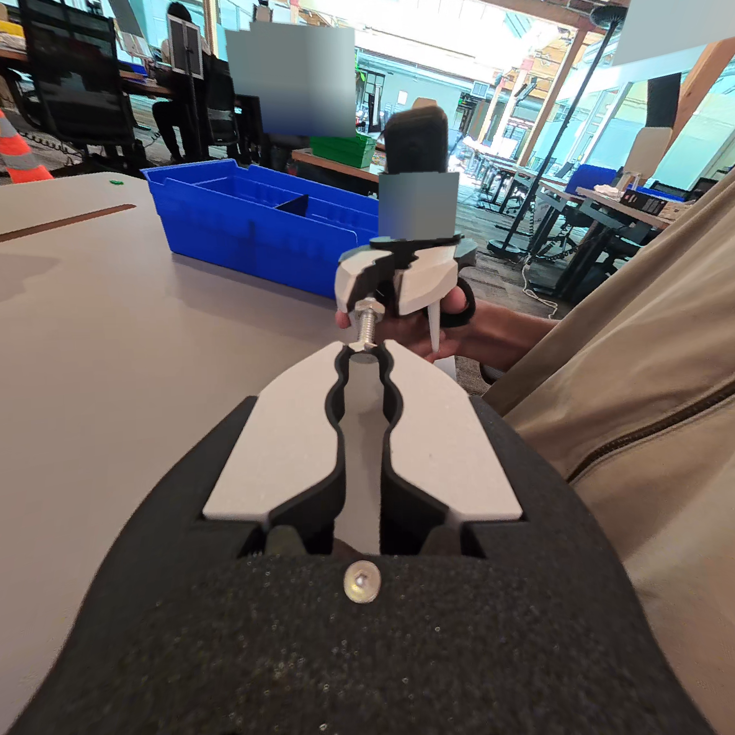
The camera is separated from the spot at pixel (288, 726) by 0.04 m.
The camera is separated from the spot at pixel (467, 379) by 1.61 m.
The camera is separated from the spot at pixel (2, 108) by 3.15 m.
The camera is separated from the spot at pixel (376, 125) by 3.23 m.
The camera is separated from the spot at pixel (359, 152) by 1.51 m.
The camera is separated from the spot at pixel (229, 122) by 3.16 m.
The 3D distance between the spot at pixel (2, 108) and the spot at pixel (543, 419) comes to 5.54 m.
